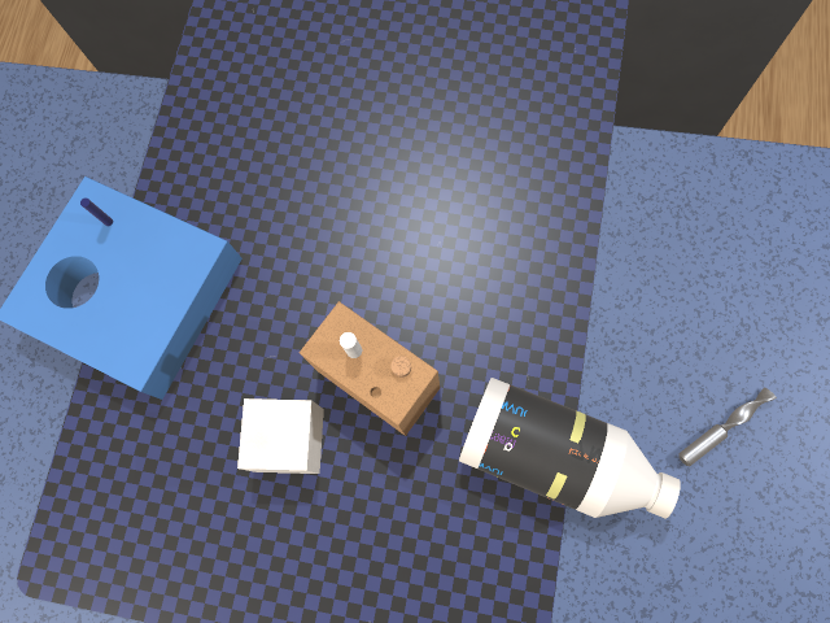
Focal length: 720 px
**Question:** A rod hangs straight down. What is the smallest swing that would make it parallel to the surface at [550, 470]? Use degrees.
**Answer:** 59 deg.

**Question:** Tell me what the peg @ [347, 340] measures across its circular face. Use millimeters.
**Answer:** 11 mm.

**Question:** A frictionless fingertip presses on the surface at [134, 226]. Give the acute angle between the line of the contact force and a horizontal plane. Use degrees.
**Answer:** 90 deg.

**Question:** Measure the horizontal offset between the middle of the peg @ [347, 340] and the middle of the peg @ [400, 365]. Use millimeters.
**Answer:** 37 mm.

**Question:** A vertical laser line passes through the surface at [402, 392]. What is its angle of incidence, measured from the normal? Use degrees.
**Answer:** 0 deg.

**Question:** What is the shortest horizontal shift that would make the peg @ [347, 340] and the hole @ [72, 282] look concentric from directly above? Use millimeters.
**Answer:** 246 mm.

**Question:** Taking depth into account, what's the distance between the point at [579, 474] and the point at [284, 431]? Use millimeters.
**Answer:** 214 mm.

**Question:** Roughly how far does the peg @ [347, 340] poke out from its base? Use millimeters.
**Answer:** 33 mm.

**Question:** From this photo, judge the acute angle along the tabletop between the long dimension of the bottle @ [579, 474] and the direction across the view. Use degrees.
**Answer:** 23 deg.

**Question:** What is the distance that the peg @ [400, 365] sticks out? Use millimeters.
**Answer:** 8 mm.

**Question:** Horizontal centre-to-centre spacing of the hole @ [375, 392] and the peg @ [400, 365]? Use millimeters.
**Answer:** 25 mm.

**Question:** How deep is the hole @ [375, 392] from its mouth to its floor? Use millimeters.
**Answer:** 9 mm.

